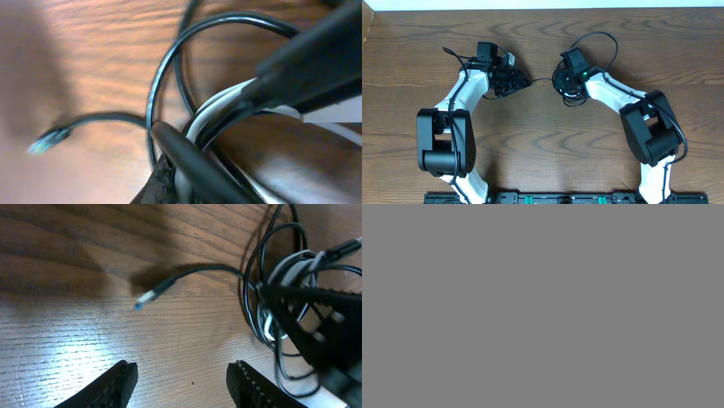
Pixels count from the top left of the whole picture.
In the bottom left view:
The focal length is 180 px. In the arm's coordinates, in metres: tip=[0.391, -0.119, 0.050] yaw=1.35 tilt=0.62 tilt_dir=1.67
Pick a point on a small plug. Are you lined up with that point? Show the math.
Small plug: at (146, 298)
Going straight down, the gripper lands at: (138, 332)
Gap right in the image ≈ 0.007 m
Gap up in the image ≈ 0.026 m
Image right, in the arm's axes = (cos(yaw), sin(yaw)) = (cos(1.35), sin(1.35)) = (0.219, 0.976)
Image up, in the arm's axes = (-sin(yaw), cos(yaw)) = (-0.976, 0.219)
Move = gap right × image right + gap up × image up = 0.007 × (0.219, 0.976) + 0.026 × (-0.976, 0.219) = (-0.024, 0.013) m
Goal = tip + move = (0.391, -0.119) + (-0.024, 0.013) = (0.367, -0.106) m
Distance to move = √((-0.024)² + 0.013²) = 0.027 m
Lined up (within 0.02 m)? 0.027 ≥ 0.02, so no
